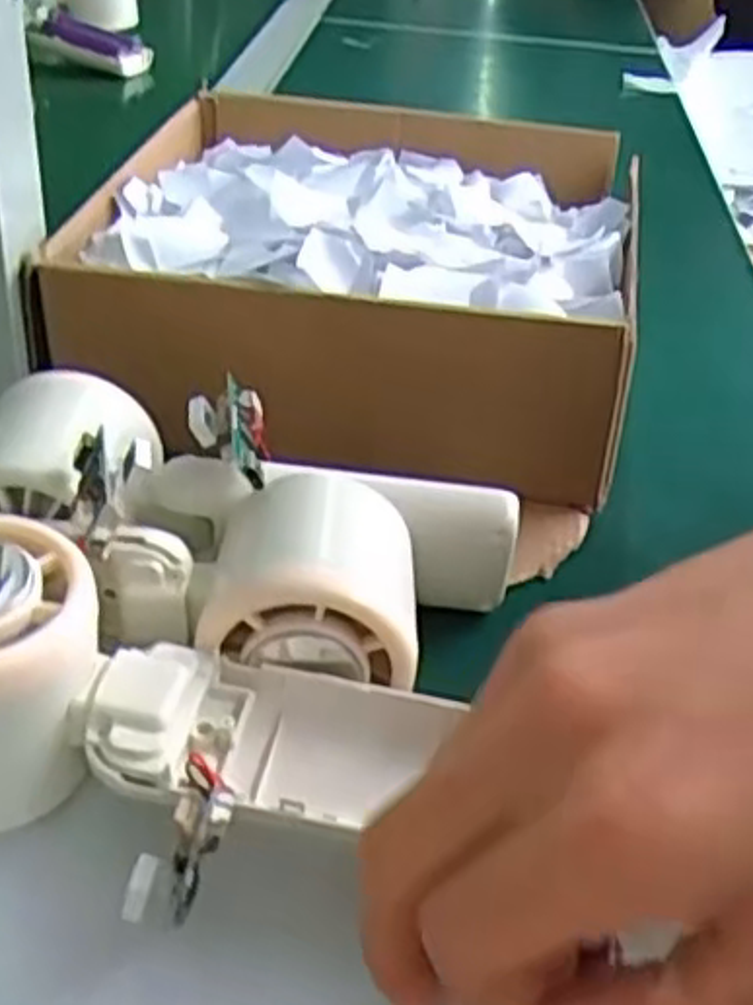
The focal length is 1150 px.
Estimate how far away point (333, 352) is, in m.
0.43
